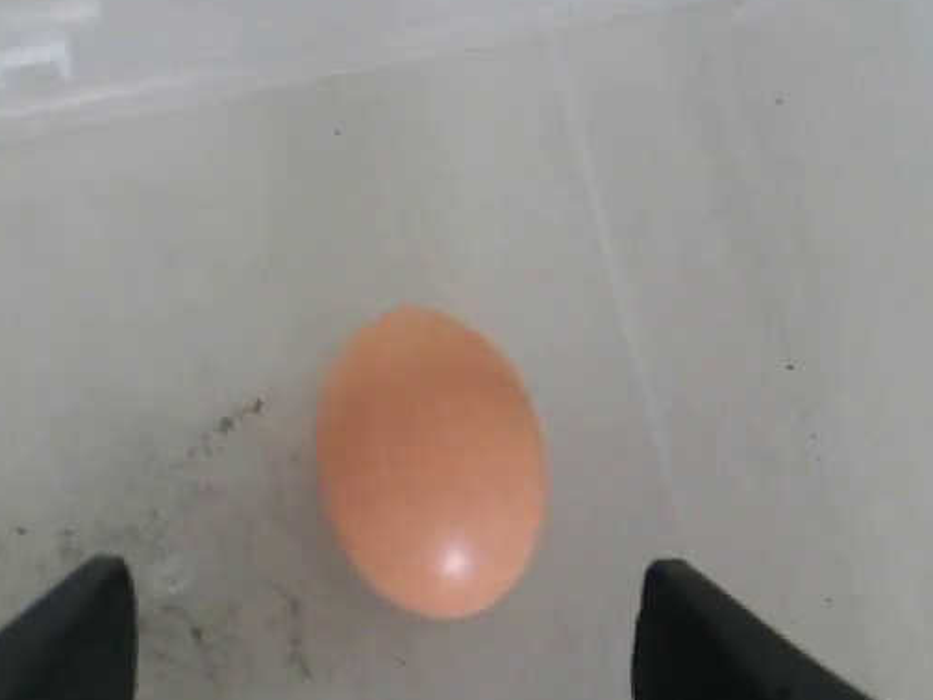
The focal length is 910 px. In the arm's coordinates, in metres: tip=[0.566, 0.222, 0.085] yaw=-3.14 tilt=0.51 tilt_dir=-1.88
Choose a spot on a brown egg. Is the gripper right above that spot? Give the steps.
Brown egg: pixel (432, 463)
Where the gripper would land: (329, 571)
Error right in the image ~ 0.011 m
Error up in the image ~ 0.022 m
Image right, in the arm's axes = (cos(yaw), sin(yaw)) = (cos(-3.14), sin(-3.14)) = (-1.000, -0.002)
Image up, in the arm's axes = (-sin(yaw), cos(yaw)) = (0.002, -1.000)
Move = error right * image right + error up * image up = 0.011 * (-1.000, -0.002) + 0.022 * (0.002, -1.000) = (-0.011, -0.022) m
Target = tip + move = (0.566, 0.222) + (-0.011, -0.022) = (0.555, 0.200) m
Length of the move = sqrt((-0.011)**2 + (-0.022)**2) = 0.025 m
Lined up (within 0.02 m)? 0.025 >= 0.02, so no
